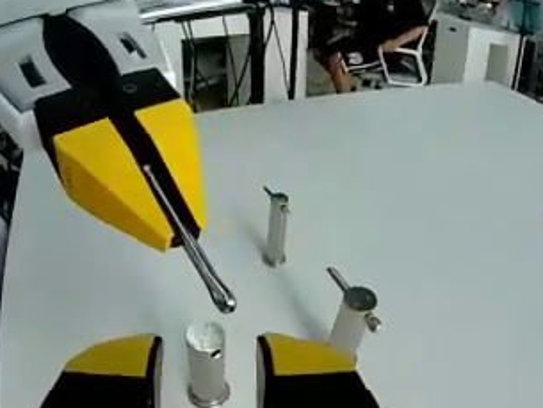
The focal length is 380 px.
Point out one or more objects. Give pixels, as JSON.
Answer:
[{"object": "cotter pin", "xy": [198, 253]}]

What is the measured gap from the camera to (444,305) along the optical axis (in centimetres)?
27.8

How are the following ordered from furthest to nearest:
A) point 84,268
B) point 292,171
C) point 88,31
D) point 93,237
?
point 292,171 > point 93,237 > point 84,268 > point 88,31

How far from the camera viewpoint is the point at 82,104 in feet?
0.370

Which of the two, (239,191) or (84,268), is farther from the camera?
(239,191)

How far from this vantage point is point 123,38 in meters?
0.149

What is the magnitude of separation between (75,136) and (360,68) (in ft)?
7.450

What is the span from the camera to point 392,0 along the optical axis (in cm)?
185.9

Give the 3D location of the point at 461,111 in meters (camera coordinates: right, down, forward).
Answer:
(0.391, -0.171, 0.677)

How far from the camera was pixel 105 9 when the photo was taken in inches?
5.96

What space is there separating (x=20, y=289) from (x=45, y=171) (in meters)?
0.208

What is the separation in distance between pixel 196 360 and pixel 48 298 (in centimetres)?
15.5

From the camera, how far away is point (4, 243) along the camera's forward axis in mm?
304

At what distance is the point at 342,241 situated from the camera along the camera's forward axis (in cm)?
34.0

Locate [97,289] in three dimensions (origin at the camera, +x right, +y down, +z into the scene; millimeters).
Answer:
(-132, 69, 267)

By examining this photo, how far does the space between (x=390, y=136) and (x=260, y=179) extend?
239mm

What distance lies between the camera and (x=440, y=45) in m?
3.028

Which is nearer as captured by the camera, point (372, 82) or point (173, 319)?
point (173, 319)
